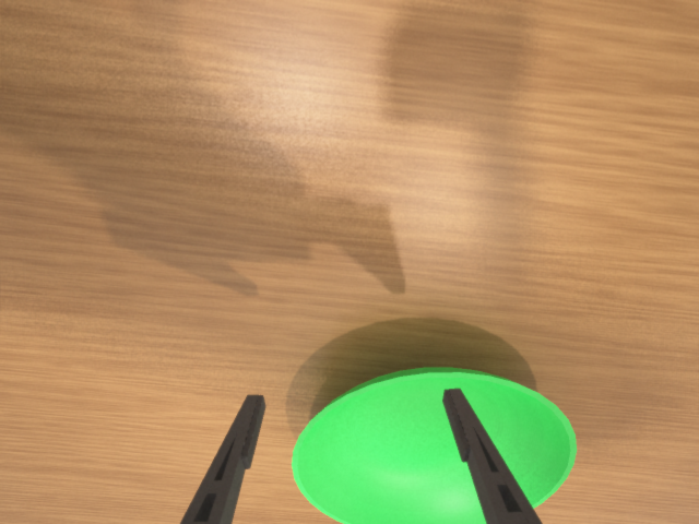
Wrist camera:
- So if I just push forward from here, do I pass within 50 mm of the bowl at (415, 450)? Answer yes or no.
- no
- To get the tool pointing straight at the spot at (601, 447), which way do I go and by how much in millimeters?
- Shift 160 mm to the right and 105 mm down.
- Advance the TCP 67 mm along its approach direction: would it remain short of the bowl at (415, 450)? Answer yes or no.
- no
- Looking down the gripper's axis, how far ahead of the tips is the spot at (381, 6) in millimeters?
- That'd be 51 mm.
- from the fingertips, is the spot at (423, 98) under 240 mm away
Answer yes or no.
- yes
